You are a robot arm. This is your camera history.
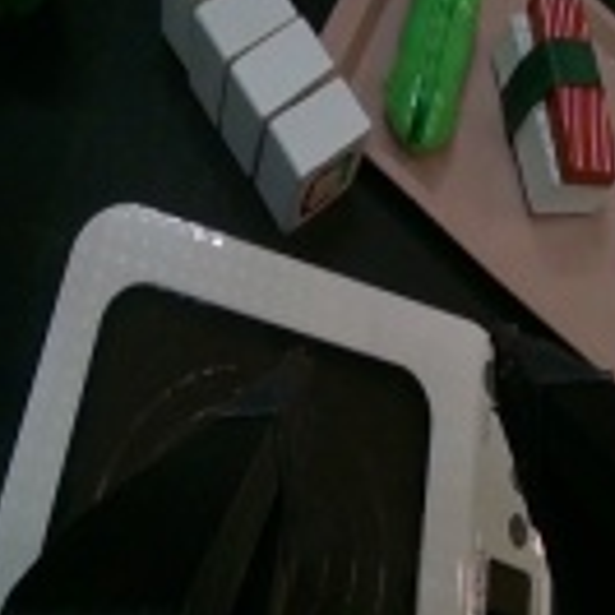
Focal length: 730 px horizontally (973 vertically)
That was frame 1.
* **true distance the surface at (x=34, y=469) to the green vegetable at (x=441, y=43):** 17.4 centimeters
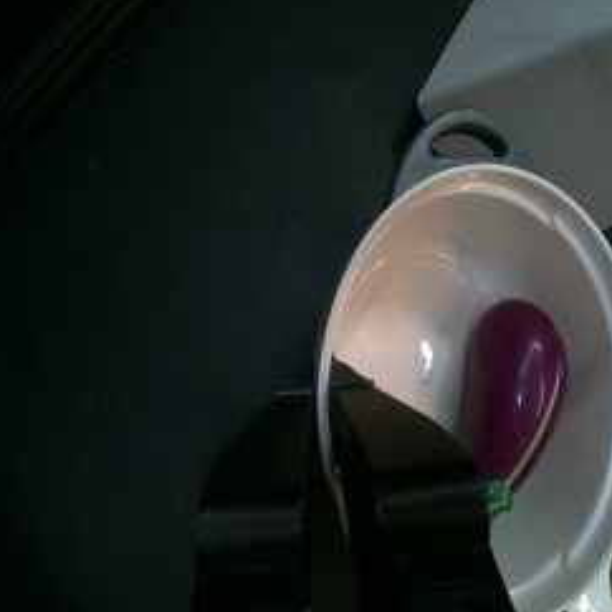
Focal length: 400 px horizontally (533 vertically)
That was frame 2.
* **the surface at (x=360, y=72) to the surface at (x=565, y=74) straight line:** 11.2 centimeters
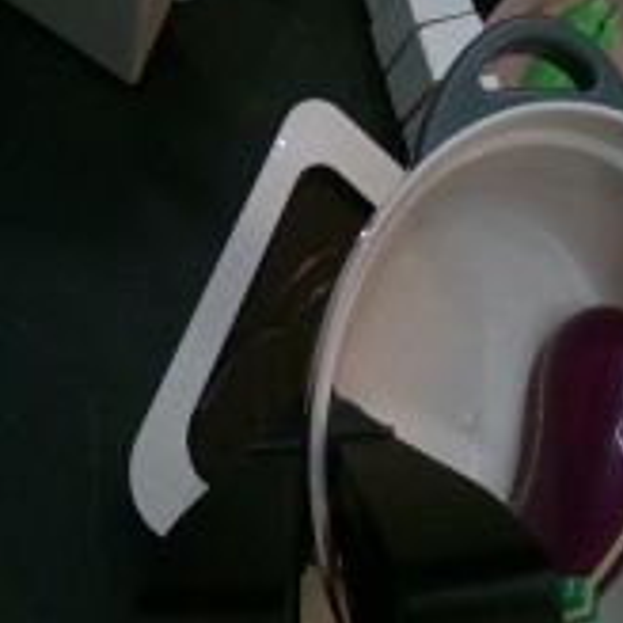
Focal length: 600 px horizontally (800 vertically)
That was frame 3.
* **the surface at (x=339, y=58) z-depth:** 26.3 centimeters
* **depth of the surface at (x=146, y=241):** 22.5 centimeters
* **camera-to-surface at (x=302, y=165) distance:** 22.5 centimeters
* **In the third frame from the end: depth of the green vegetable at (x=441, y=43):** 26.6 centimeters
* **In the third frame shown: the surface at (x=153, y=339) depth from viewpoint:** 22.1 centimeters
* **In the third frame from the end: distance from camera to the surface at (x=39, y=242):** 23.8 centimeters
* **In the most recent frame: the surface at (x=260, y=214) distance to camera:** 21.6 centimeters
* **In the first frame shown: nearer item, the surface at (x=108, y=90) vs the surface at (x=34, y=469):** The surface at (x=34, y=469)
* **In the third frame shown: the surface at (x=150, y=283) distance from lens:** 22.3 centimeters
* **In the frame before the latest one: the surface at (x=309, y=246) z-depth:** 21.0 centimeters
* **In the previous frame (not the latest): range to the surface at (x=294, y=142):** 21.7 centimeters
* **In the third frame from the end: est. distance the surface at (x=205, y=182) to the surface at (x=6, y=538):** 10.6 centimeters
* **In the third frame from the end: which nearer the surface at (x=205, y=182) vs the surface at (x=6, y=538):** The surface at (x=6, y=538)
